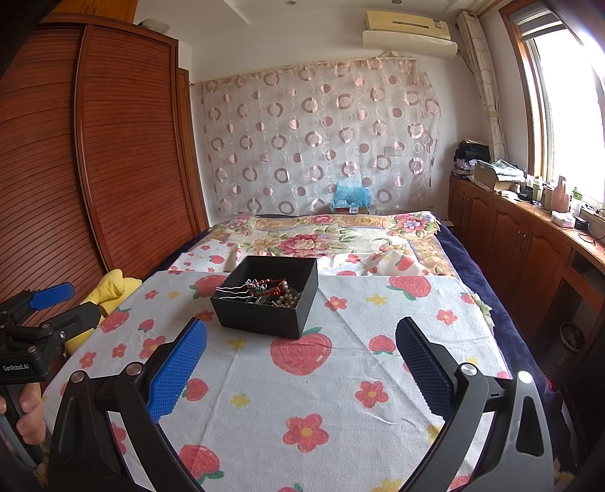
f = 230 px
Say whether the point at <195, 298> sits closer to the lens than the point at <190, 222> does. yes
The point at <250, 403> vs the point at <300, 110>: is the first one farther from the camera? no
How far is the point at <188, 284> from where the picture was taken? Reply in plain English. The depth of the point at <188, 284> is 17.7in.
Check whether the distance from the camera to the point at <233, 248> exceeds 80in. no
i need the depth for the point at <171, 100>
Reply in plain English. The z-distance from the camera to the point at <171, 100> is 39.7in.
